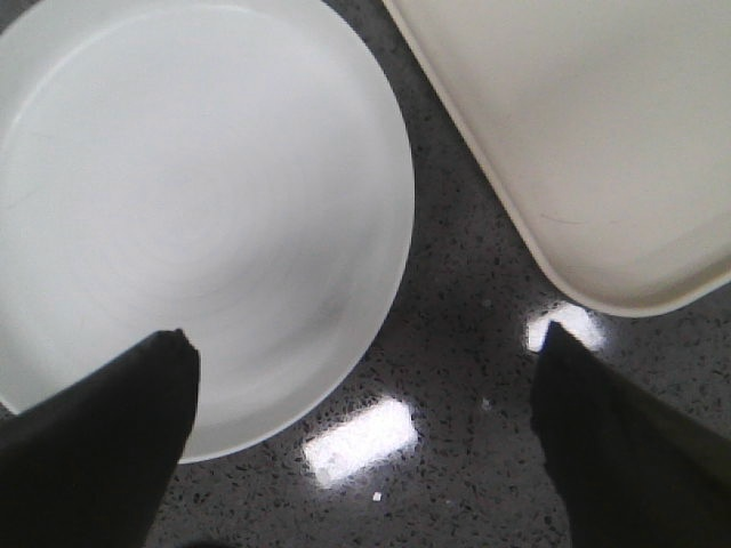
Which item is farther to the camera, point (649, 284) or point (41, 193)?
point (41, 193)

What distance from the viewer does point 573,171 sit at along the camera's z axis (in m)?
0.207

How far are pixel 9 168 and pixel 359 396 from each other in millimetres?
169

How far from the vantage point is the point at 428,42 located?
0.706 feet

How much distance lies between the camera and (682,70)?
203 millimetres

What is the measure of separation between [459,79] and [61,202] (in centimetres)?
16.8

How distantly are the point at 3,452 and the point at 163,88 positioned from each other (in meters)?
0.195

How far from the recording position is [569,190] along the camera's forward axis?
8.12 inches

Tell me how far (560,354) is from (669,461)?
0.099 ft

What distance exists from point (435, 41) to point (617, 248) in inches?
4.05

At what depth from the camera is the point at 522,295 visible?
20.6cm

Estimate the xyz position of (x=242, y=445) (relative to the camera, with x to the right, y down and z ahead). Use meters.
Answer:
(-0.043, 0.068, 0.194)

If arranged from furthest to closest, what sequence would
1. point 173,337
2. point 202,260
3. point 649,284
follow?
point 202,260, point 649,284, point 173,337

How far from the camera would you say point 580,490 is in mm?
93

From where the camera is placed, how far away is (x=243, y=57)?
0.751 feet

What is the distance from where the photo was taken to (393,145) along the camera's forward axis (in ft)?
0.694

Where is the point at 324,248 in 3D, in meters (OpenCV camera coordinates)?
(-0.016, 0.000, 0.217)

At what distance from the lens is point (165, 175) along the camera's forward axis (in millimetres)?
228

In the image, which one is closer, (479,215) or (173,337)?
(173,337)

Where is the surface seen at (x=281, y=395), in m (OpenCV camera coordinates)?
(-0.031, 0.053, 0.204)

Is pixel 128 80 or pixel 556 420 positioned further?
pixel 128 80

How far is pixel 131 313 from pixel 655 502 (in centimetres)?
19.8

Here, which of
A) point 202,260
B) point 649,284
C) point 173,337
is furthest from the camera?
point 202,260
